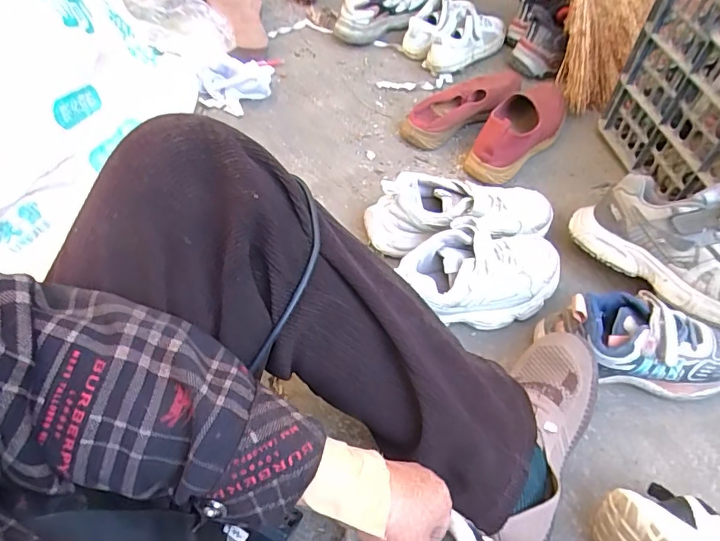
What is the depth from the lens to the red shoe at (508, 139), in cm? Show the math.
Edge pixels: (466, 173), (562, 92)
Actual span parallel to the image plane: about 19.3 cm
Span in pixels = sqrt((562 - 466)^2 + (173 - 92)^2) = 126 px
Focal length: about 490 px
Distance = focal length * actual span / span in pixels = 490 * 19.3 / 126 = 75.1 cm
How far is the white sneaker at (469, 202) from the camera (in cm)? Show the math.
Edge pixels: (364, 226), (547, 199)
Actual span parallel to the image plane: about 23.6 cm
Span in pixels = sqrt((547 - 364)^2 + (226 - 199)^2) = 185 px
Distance = focal length * actual span / span in pixels = 490 * 23.6 / 185 = 62.5 cm
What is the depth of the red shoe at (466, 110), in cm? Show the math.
Edge pixels: (403, 139), (516, 73)
Actual span parallel to the image plane: about 20.9 cm
Span in pixels = sqrt((516 - 403)^2 + (139 - 73)^2) = 131 px
Distance = focal length * actual span / span in pixels = 490 * 20.9 / 131 = 78.2 cm
